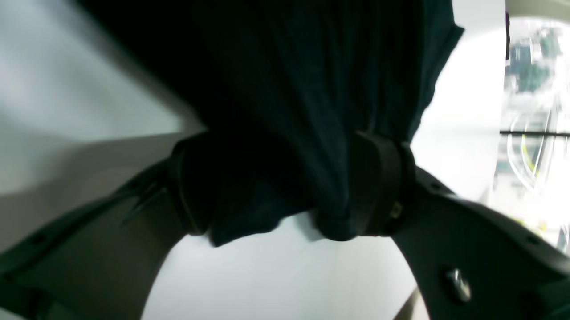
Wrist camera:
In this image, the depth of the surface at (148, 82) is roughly 98 millimetres.
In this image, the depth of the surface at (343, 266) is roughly 196 millimetres.
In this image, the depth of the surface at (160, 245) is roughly 78 millimetres.
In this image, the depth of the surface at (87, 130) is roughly 89 millimetres.
